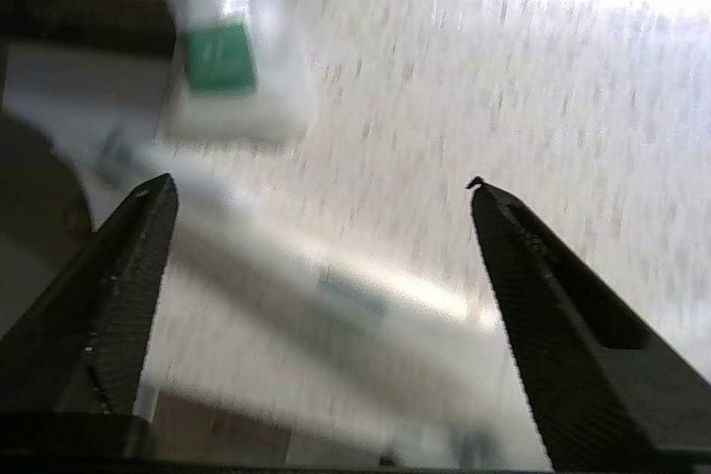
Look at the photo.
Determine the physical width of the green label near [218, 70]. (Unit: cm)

Approx. 2.6 cm

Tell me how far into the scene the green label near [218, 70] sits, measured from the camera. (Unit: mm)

Approx. 187 mm

